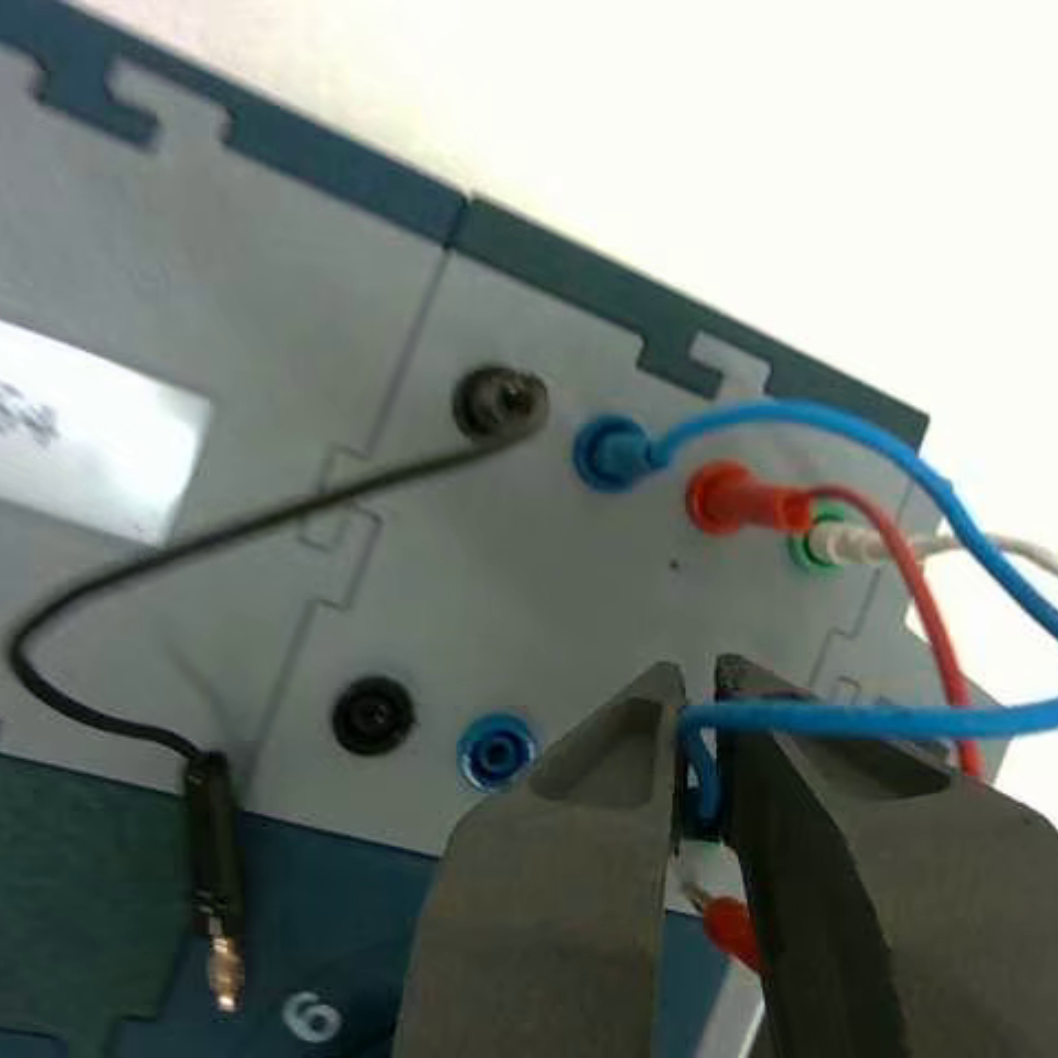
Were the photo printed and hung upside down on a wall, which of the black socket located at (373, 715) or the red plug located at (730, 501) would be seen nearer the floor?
the red plug

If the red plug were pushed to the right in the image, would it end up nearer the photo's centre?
no

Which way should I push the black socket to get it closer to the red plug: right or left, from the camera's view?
right

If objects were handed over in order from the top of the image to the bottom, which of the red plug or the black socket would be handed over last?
the black socket

